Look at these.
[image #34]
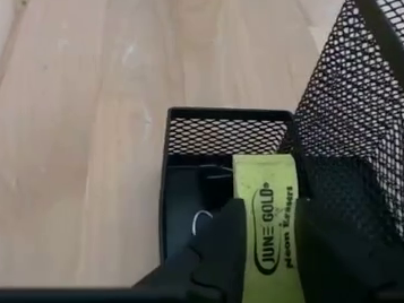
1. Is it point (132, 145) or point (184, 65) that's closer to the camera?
point (132, 145)
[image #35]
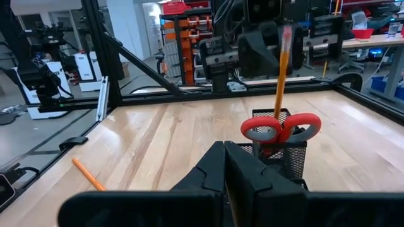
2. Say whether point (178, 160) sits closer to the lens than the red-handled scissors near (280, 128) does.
no
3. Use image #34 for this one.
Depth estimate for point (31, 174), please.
about 166 millimetres
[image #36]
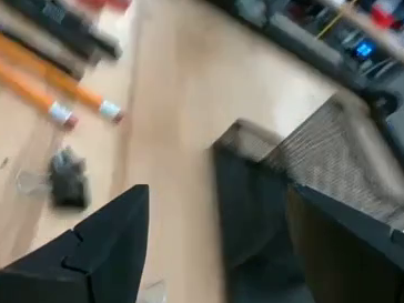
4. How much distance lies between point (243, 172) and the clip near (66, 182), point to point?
about 161 millimetres
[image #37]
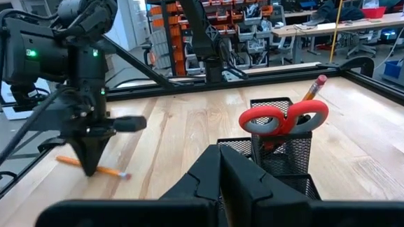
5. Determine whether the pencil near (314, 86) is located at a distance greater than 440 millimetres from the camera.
no
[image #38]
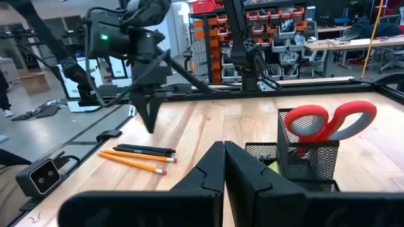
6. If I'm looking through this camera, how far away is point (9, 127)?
about 3001 millimetres
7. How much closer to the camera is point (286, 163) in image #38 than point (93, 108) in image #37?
65 millimetres
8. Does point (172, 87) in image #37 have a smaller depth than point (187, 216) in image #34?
no
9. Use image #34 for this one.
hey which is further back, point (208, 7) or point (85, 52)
point (208, 7)
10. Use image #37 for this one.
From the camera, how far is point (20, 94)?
about 682 millimetres
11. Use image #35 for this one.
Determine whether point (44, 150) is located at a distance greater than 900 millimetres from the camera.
yes
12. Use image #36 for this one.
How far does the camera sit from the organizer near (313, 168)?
about 320 millimetres
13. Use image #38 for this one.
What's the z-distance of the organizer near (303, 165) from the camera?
about 247 millimetres
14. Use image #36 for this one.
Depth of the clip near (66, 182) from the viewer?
about 205 millimetres
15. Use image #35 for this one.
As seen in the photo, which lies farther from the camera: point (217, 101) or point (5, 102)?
point (5, 102)
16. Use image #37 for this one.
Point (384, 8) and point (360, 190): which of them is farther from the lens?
point (384, 8)
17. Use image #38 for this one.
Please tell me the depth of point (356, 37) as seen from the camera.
about 2137 millimetres
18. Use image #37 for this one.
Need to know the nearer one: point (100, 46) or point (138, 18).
point (100, 46)
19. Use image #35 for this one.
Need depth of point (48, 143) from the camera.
about 2272 millimetres
